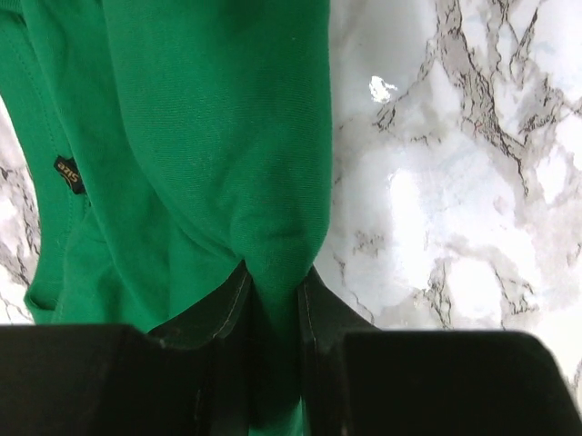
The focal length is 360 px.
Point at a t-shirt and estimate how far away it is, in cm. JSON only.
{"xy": [209, 136], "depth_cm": 12.0}
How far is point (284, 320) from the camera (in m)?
0.115
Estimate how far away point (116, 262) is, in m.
0.155
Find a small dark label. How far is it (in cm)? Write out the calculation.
Position in the image: (68, 174)
Opposite edges: (60, 155), (79, 194)
Span in pixels = sqrt((79 - 60)^2 + (194 - 155)^2) = 43 px
Actual span ≈ 2.0 cm
Distance = focal length * actual span / span in pixels = 360 * 2.0 / 43 = 16.7 cm
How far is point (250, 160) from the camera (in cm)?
11.8
